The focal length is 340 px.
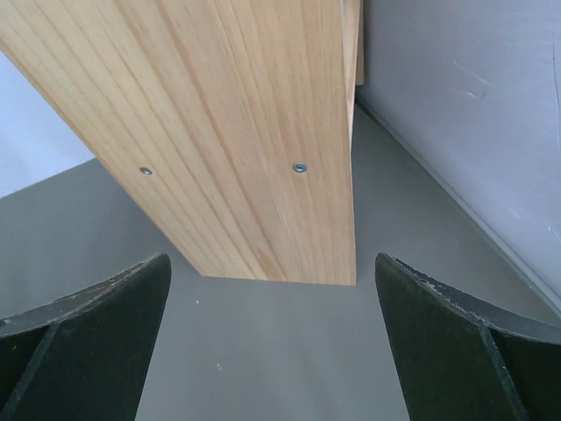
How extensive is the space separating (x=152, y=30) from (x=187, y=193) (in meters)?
0.14

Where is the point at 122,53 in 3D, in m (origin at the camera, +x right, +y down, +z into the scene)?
(-0.088, -0.089, 0.190)

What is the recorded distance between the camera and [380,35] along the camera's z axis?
18.17 inches

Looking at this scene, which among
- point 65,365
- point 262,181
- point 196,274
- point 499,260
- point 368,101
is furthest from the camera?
point 368,101

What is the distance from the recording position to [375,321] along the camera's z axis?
37.5 cm

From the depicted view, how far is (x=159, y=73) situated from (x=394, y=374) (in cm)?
33.7

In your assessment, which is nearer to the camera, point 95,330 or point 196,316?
point 95,330

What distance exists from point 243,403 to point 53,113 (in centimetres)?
53.9

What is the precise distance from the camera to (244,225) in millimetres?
326

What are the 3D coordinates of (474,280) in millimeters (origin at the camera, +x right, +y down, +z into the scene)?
(216, 74, 379)

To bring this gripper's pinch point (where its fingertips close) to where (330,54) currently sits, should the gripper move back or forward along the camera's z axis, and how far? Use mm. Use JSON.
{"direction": "forward", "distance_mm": 22}

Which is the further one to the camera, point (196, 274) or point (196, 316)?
point (196, 274)

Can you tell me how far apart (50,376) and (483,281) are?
412mm

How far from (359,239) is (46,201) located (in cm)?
54.1

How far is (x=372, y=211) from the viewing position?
45.6 cm

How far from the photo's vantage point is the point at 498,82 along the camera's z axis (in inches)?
12.27

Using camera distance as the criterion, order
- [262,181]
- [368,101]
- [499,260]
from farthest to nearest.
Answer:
[368,101] > [499,260] > [262,181]

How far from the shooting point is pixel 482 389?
7.2cm

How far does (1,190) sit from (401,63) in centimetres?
71.2

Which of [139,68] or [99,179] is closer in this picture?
[139,68]

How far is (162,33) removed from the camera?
176 millimetres

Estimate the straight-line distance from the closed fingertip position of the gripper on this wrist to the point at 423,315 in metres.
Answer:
0.07

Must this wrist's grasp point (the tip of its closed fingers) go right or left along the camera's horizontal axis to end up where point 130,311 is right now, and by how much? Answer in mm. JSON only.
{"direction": "left", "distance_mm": 44}

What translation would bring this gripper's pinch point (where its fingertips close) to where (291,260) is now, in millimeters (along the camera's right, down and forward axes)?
(16, 30, 221)

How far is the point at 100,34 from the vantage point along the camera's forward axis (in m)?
0.18

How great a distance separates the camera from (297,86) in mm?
190

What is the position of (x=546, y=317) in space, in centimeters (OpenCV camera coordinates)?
(27.0, 10.6, 34.5)
